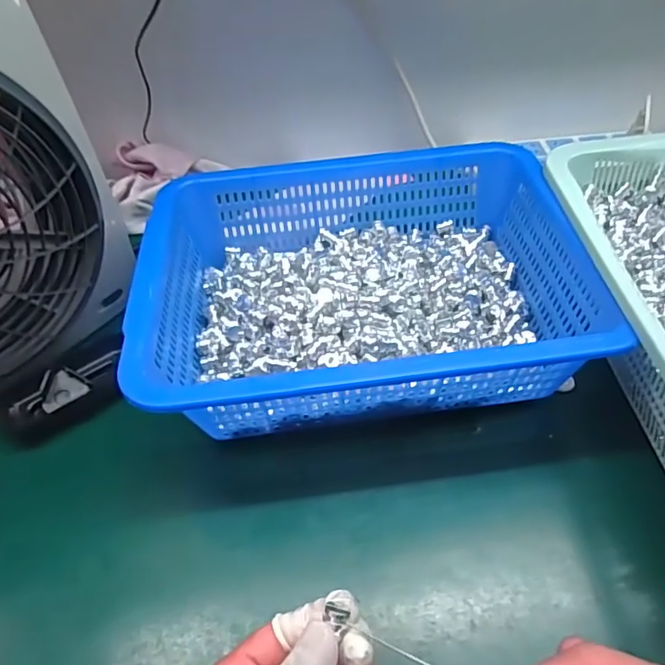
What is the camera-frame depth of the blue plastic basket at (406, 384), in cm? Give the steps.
Opposite edges: (119, 388), (629, 323)
True size across the line of sight ≈ 43.5 cm
Apparent size = √((629 - 119)² + (388 - 323)²) = 514 px
Focal length ≈ 540 px
Depth = focal length · true size / apparent size = 540 · 43.5 / 514 = 45.7 cm
